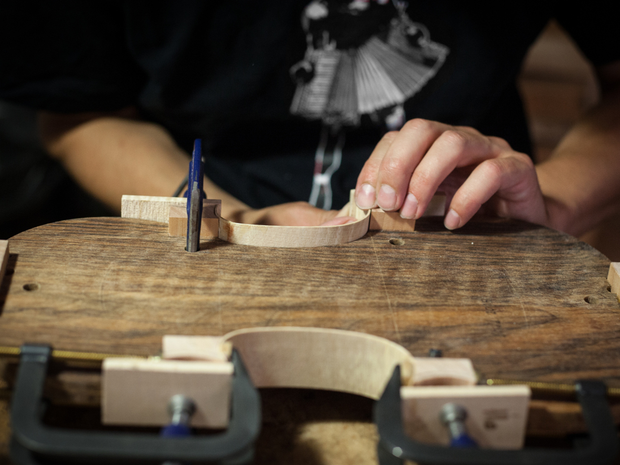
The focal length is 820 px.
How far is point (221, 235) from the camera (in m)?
0.486
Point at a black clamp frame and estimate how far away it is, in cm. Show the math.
Position in the image: (126, 446)
Edge pixels: (12, 427), (252, 448)
Apparent size = √((252 - 12)² + (448 - 427)²) = 241 px
True size ≈ 10.6 cm
Distance = focal length · true size / apparent size = 820 · 10.6 / 241 = 36.1 cm
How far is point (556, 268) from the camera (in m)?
0.490
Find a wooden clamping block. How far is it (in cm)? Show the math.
Position in the image: (481, 408)
Edge pixels: (403, 410), (528, 414)
Apparent size = √((528 - 403)² + (414 - 410)²) = 125 px
True size ≈ 5.8 cm
Distance = focal length · true size / apparent size = 820 · 5.8 / 125 = 38.0 cm
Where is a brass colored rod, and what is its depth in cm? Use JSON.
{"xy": [610, 391], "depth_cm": 39.5}
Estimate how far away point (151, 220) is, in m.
0.500
